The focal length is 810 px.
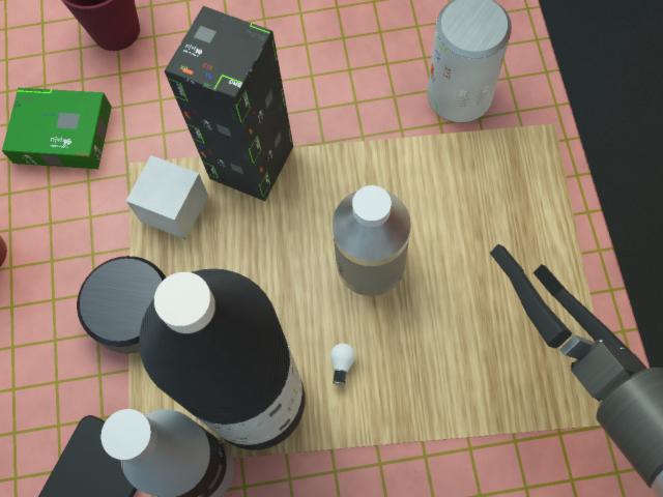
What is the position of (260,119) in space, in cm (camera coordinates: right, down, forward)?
(-6.0, -10.9, 68.3)

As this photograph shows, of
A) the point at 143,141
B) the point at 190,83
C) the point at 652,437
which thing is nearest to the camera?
the point at 652,437

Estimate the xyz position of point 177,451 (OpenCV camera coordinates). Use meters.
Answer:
(-0.103, 0.137, 0.544)

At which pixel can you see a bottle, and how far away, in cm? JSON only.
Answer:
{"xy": [371, 240], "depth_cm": 65.0}

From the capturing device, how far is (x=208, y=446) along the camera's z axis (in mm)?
594

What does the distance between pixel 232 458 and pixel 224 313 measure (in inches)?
11.41

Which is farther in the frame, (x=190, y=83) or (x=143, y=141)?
(x=143, y=141)

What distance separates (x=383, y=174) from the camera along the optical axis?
0.796 m

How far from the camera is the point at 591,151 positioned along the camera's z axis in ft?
4.841

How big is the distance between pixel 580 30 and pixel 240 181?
3.417ft

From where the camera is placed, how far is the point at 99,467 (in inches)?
27.59

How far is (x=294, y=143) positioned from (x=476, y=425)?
0.325m

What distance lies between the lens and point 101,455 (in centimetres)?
70.4

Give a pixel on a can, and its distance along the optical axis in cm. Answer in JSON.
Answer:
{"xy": [118, 301], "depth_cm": 72.4}

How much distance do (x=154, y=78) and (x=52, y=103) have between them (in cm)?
10.7

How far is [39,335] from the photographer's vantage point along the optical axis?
0.755 metres

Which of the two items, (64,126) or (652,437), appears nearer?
(652,437)

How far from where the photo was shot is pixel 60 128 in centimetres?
79.8

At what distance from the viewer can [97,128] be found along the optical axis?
0.802 metres

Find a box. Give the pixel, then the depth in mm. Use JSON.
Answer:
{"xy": [233, 100], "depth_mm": 615}
